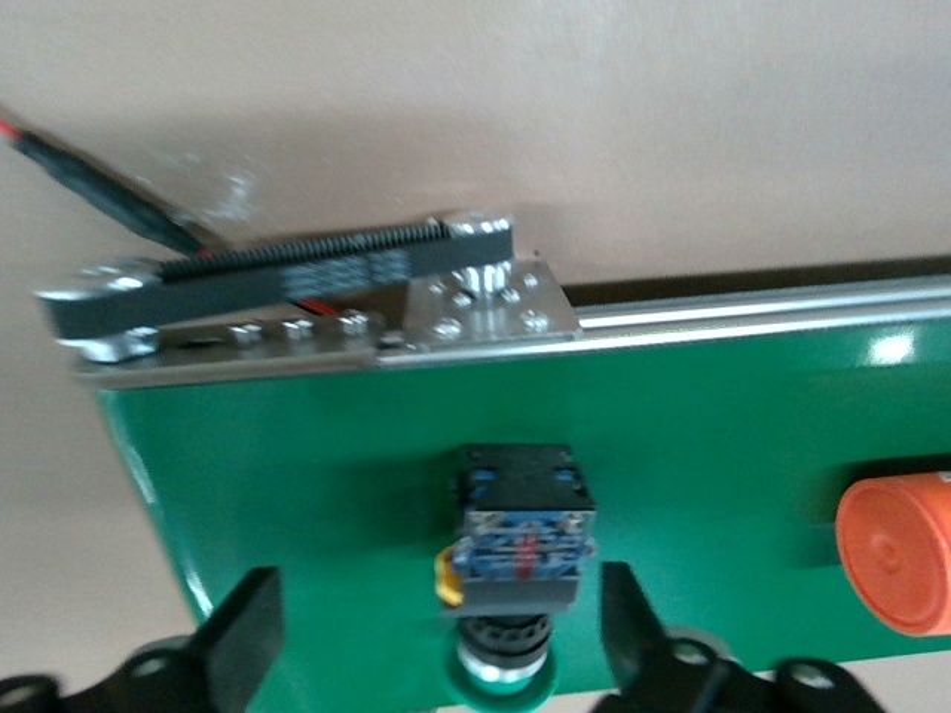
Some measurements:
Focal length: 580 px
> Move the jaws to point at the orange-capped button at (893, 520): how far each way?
Right: 0.134 m / up: 0.014 m
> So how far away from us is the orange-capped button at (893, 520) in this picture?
0.171 m
